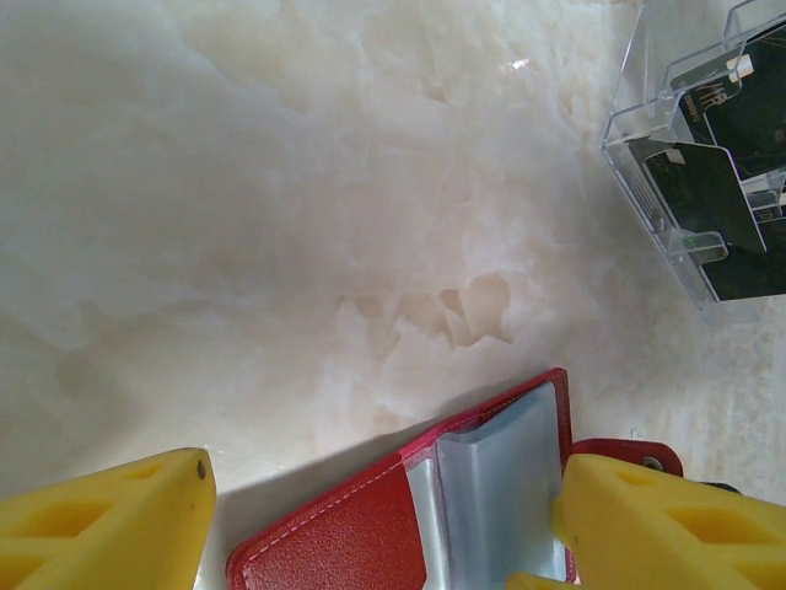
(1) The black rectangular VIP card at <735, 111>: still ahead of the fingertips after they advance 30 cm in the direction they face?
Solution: No
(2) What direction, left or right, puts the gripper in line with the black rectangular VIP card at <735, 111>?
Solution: Right
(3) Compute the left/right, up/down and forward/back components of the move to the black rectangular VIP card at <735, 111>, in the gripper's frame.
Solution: Right by 16.7 cm / up by 5.2 cm / forward by 18.0 cm
